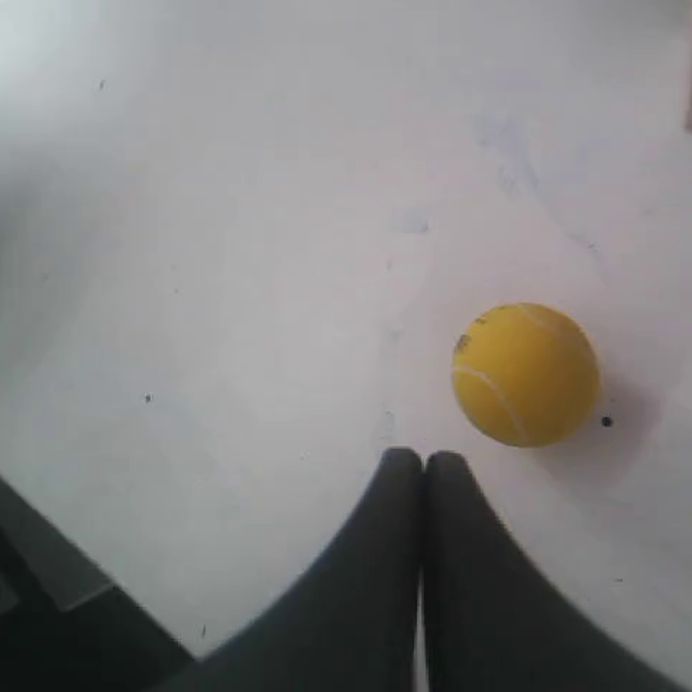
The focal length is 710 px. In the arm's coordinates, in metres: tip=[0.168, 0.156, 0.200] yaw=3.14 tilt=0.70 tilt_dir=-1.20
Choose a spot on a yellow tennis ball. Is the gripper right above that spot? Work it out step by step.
Yellow tennis ball: pixel (523, 374)
Going straight down, the gripper lands at: (549, 520)
Gap right in the picture ≈ -0.001 m
Gap up in the picture ≈ 0.052 m
Picture right, in the arm's axes = (cos(yaw), sin(yaw)) = (cos(3.14), sin(3.14)) = (-1.000, 0.002)
Picture up, in the arm's axes = (-sin(yaw), cos(yaw)) = (-0.002, -1.000)
Move = gap right * picture right + gap up * picture up = -0.001 * (-1.000, 0.002) + 0.052 * (-0.002, -1.000) = (0.001, -0.052) m
New position = tip + move = (0.168, 0.156) + (0.001, -0.052) = (0.169, 0.104) m
Length of the move = sqrt(0.001^2 + (-0.052)^2) = 0.052 m
Lined up (within 0.02 m)? 0.052 >= 0.02, so no
